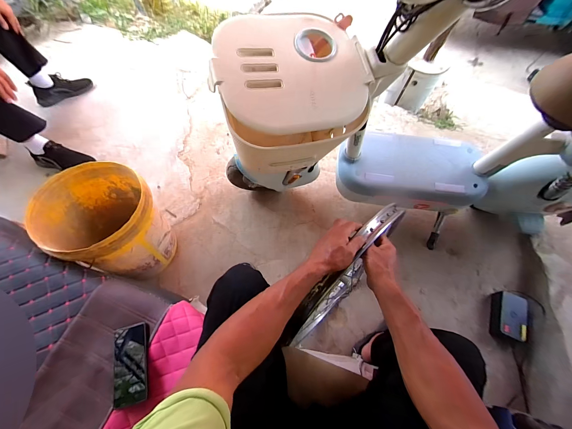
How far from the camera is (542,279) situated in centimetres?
100.8

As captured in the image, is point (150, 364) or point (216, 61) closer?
point (216, 61)

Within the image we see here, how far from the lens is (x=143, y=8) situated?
202.9cm

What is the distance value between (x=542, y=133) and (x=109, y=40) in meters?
2.326

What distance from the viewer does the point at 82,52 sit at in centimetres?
160.6

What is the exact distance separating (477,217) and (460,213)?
64 millimetres

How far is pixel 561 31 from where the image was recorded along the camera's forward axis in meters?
1.777

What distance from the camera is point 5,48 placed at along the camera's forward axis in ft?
3.783

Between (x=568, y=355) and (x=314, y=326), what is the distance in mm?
840

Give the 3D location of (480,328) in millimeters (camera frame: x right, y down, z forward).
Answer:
(739, 436, 967)

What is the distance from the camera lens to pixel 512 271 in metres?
1.073

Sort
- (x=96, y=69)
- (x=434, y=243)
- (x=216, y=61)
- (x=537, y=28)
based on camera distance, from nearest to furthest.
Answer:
(x=216, y=61), (x=434, y=243), (x=96, y=69), (x=537, y=28)

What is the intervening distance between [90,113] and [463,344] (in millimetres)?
1866

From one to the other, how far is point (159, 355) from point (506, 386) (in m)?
1.140

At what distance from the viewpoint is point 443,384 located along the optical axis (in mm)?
385

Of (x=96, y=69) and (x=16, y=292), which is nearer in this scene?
(x=16, y=292)

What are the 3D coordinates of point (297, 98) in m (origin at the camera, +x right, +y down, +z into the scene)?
(0.022, -0.224, 0.492)

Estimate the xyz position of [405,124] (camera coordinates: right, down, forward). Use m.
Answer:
(0.666, -0.503, 1.413)

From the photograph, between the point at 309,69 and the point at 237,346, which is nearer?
the point at 237,346

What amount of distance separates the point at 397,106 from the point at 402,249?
0.942m

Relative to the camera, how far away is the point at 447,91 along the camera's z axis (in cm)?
169.8

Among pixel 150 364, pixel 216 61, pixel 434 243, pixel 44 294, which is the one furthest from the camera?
pixel 434 243

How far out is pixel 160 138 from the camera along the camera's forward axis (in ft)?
4.294
